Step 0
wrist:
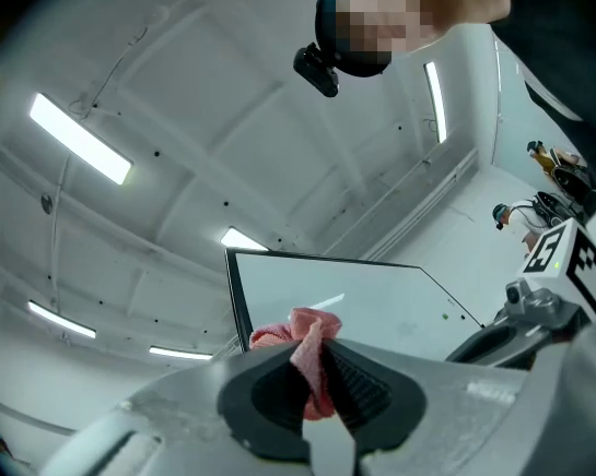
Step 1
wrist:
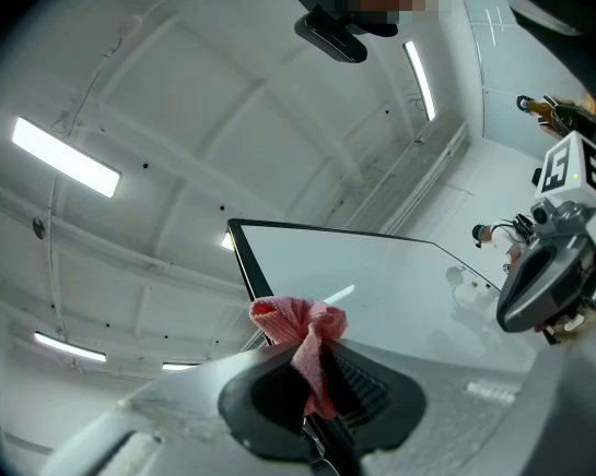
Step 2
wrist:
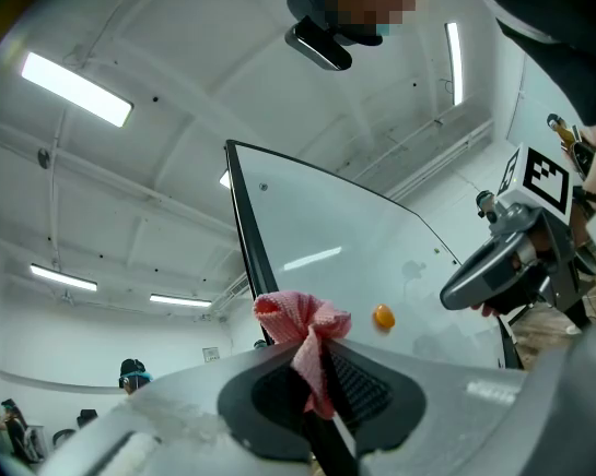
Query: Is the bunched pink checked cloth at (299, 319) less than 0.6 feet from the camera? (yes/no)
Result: Yes.
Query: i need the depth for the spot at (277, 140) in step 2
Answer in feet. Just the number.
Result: 7.0
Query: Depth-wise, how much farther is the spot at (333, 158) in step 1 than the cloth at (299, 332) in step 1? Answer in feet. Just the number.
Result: 7.7
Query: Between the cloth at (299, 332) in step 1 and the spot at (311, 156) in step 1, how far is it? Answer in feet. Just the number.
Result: 8.3
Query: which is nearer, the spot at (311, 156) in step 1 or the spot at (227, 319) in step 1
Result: spot at (311, 156) in step 1
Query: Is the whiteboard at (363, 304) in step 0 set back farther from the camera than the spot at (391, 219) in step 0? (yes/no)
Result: No.
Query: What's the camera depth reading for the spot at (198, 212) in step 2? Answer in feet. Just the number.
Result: 7.2
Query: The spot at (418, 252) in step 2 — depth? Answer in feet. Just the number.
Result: 1.3
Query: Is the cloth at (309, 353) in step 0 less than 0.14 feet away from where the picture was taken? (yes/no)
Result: No.
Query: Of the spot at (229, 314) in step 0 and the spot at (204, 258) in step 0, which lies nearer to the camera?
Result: spot at (204, 258) in step 0
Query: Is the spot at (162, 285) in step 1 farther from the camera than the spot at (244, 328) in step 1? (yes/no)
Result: No.
